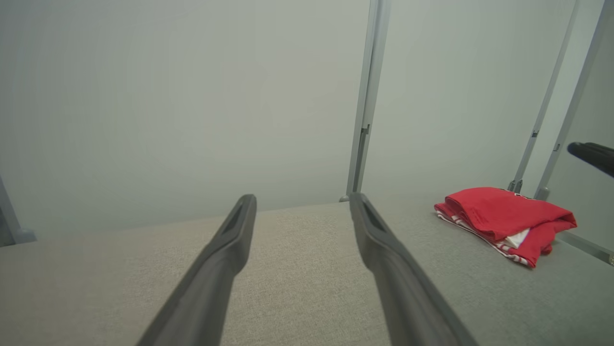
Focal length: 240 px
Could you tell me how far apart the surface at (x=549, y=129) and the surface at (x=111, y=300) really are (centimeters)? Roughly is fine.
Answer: 160 cm
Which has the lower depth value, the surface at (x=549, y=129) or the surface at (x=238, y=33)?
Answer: The surface at (x=238, y=33)
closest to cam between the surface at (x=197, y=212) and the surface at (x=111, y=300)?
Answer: The surface at (x=111, y=300)
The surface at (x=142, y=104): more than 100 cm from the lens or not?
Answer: No
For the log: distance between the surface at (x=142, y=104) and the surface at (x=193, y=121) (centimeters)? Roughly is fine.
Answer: 11 cm
